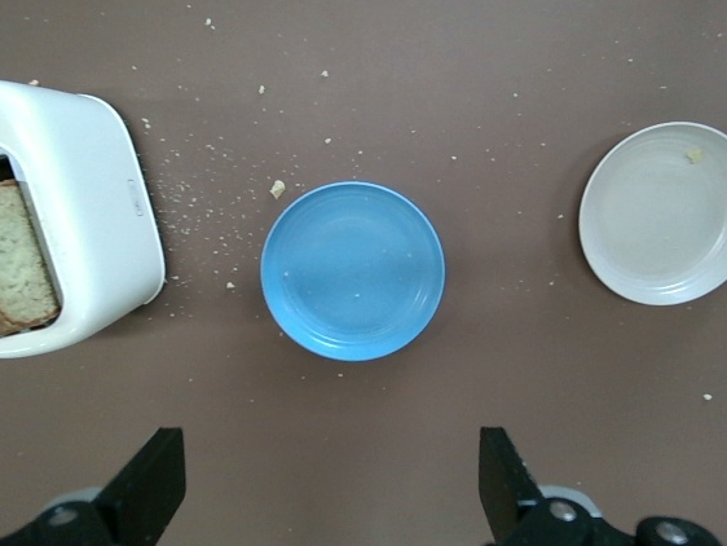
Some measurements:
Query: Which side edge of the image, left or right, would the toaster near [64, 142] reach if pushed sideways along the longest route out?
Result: right
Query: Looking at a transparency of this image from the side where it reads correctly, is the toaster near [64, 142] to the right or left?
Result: left
